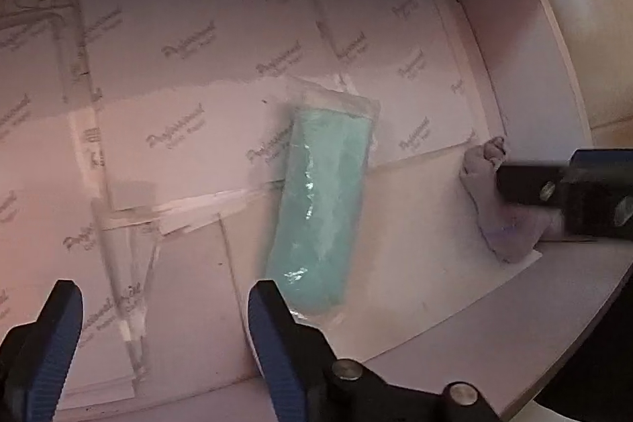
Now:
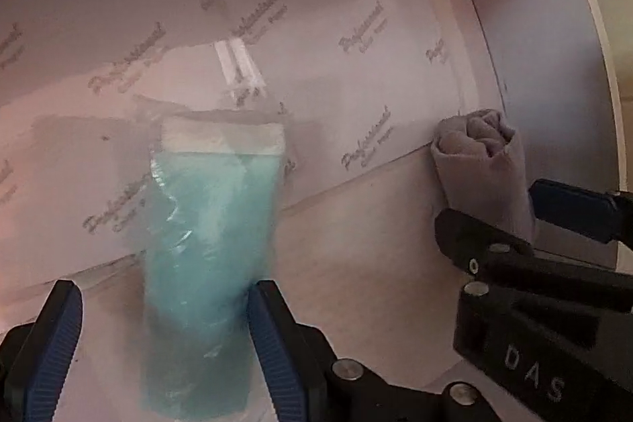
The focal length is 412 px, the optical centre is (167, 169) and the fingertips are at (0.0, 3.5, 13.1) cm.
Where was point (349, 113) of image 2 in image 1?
[403, 116]
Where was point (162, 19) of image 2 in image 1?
[298, 38]
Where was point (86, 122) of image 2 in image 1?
[254, 89]
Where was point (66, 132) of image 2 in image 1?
[241, 92]
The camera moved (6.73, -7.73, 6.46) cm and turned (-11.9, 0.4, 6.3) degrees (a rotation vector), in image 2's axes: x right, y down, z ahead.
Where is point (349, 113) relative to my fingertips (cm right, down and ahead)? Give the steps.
In image 1: (403, 116)
Lens distortion: too large to triangulate
Depth ≈ 15.2 cm
Right of the camera ≈ 7.3 cm
Down from the camera ≈ -2.3 cm
From the fingertips = (right, down, depth) − fingertips = (7.3, -2.3, 15.2) − (0.0, 3.5, 13.1) = (7.3, -5.8, 2.1) cm
Would closing now pinch that exact spot? no
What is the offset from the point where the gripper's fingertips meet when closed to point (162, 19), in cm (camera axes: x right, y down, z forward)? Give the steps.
In image 1: (298, 38)
Lens distortion: too large to triangulate
Depth ≈ 13.8 cm
Right of the camera ≈ -0.2 cm
Down from the camera ≈ -5.3 cm
From the fingertips = (right, down, depth) − fingertips = (-0.2, -5.3, 13.8) − (0.0, 3.5, 13.1) = (-0.2, -8.8, 0.7) cm
Would closing now pinch that exact spot? no
